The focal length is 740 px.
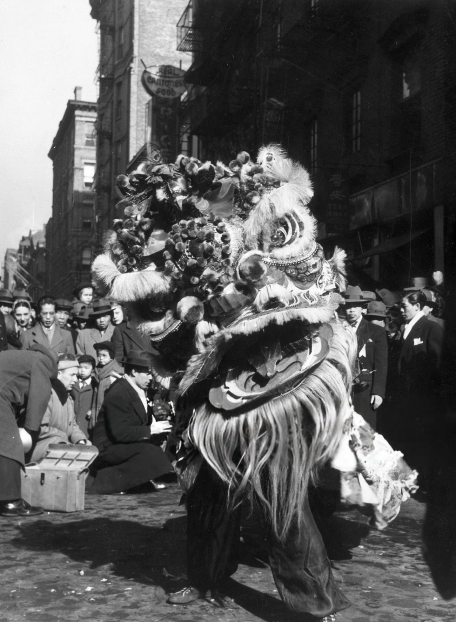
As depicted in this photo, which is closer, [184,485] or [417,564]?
[184,485]

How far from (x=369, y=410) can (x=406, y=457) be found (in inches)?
36.1

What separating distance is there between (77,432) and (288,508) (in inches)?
162

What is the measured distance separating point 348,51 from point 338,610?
1405 centimetres

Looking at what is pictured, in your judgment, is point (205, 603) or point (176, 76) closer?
point (205, 603)

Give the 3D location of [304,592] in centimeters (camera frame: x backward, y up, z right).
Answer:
(-298, -114, 31)

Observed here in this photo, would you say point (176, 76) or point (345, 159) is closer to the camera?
point (345, 159)

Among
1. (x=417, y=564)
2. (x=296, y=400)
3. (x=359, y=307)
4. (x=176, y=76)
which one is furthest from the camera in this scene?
(x=176, y=76)

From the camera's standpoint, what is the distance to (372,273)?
14.0 metres

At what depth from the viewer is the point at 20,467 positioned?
19.1 feet

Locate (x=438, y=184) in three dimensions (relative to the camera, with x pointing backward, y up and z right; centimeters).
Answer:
(-1216, 207, 346)

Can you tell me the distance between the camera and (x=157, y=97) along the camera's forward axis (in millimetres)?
27859

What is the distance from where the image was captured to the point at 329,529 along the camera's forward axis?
4613 mm

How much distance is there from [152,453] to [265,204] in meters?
4.41

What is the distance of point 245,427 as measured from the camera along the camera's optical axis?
3020mm

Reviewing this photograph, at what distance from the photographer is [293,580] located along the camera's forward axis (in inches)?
118

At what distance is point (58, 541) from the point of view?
4820 millimetres

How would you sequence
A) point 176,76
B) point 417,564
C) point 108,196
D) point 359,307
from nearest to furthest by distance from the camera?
point 417,564 → point 359,307 → point 176,76 → point 108,196

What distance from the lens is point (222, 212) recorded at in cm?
315

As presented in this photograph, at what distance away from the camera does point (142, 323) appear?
3283mm

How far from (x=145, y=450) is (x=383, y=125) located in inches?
369

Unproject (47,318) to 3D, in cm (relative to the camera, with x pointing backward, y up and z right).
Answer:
(-938, -10, -229)

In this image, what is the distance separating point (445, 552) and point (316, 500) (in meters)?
1.04
